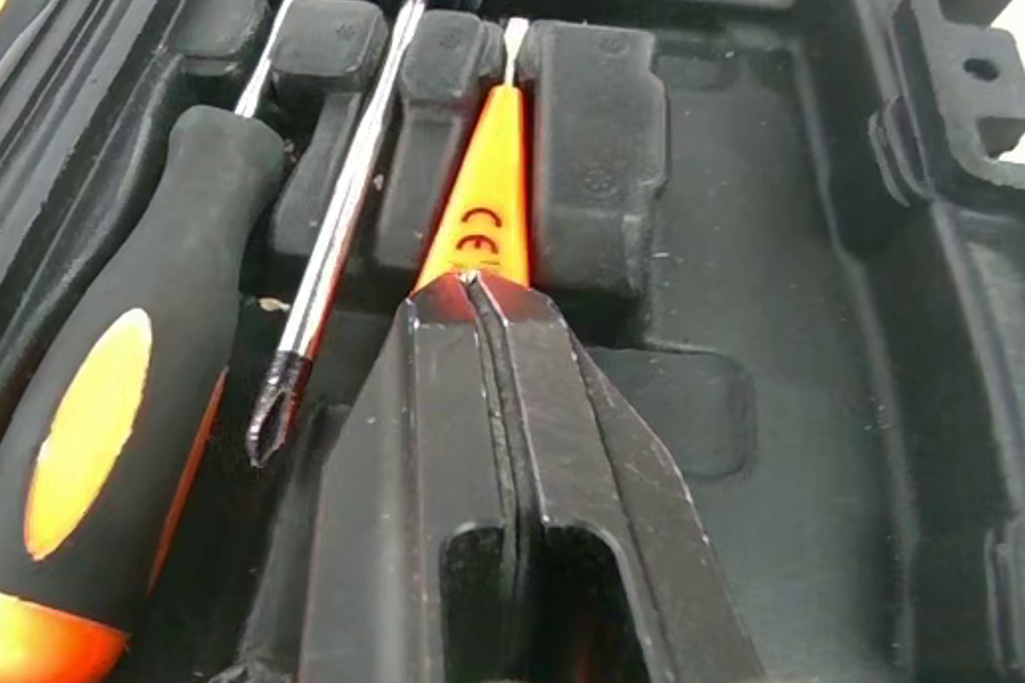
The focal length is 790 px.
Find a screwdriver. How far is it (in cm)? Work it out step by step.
Pixel: (92, 472)
Endpoints: (44, 357), (212, 420)
Size in pixels = sqrt((212 - 44)^2 + (420 - 357)^2) = 179 px
Actual size: about 2.2 cm
Distance from the camera = focal length * actual size / size in pixels = 790 * 2.2 / 179 = 9.7 cm
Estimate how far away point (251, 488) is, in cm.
10.1
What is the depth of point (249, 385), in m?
0.109
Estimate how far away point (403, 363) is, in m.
0.076
